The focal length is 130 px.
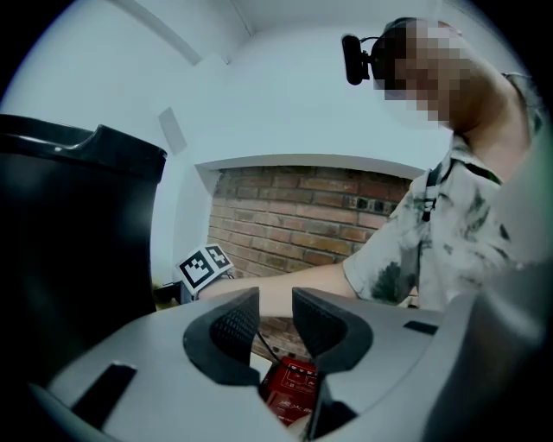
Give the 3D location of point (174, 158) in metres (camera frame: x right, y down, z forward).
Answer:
(-0.561, -0.353, 0.571)

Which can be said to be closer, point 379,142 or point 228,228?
point 379,142

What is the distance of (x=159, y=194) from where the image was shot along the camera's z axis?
0.54m

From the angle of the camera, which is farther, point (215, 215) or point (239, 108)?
point (215, 215)

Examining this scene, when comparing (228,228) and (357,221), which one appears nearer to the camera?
(357,221)

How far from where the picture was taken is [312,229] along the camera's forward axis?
0.51 m

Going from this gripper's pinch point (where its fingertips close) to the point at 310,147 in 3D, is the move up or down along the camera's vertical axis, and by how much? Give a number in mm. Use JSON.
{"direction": "up", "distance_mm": 283}

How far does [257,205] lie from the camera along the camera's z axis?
0.60 m

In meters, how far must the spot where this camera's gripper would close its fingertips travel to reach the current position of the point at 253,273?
0.53

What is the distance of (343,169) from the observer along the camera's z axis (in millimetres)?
465

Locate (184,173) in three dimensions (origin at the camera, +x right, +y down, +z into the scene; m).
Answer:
(-0.452, -0.242, 0.540)

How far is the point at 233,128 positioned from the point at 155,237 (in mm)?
660

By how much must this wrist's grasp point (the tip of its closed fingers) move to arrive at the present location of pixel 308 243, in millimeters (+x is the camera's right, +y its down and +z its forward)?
(121, 30, 397)

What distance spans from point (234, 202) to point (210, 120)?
42.5 cm

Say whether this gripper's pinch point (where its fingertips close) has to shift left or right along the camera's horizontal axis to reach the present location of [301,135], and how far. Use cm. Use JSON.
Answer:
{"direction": "right", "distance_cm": 7.0}

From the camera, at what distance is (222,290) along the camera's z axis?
21.9 centimetres

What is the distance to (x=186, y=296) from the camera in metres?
0.19

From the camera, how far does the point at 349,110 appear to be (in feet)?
1.01

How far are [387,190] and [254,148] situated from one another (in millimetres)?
522

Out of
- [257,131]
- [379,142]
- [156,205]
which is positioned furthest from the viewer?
[156,205]

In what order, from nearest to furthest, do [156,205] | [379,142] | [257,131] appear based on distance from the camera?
[379,142] < [257,131] < [156,205]

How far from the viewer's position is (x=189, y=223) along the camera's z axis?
0.60 metres

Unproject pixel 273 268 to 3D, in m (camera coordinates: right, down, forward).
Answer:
(-0.014, 0.206, 0.553)

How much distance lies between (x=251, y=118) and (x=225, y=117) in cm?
15.3

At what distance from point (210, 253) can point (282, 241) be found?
348mm

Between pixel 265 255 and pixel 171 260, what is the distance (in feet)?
1.57

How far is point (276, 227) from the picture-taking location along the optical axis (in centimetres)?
56.2
